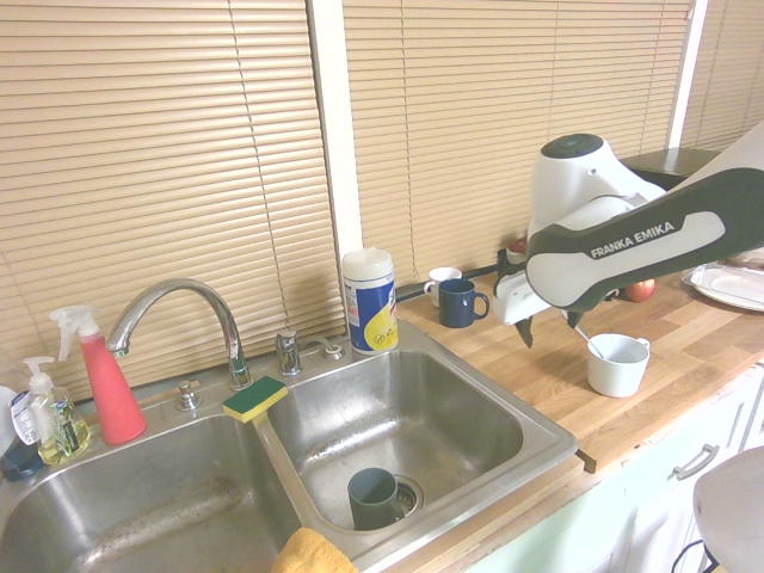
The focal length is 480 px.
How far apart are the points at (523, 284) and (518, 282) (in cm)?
0.7
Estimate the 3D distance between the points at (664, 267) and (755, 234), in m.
0.07
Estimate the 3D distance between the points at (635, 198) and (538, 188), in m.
0.11
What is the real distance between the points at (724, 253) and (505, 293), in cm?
30.2
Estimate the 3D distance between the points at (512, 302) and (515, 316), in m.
0.03
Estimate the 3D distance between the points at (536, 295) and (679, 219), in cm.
29.9
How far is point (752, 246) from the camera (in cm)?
36.4
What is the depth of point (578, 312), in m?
0.76
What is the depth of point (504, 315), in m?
0.68
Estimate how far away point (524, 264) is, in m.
0.65
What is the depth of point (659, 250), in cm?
41.5
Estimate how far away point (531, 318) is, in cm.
72.2
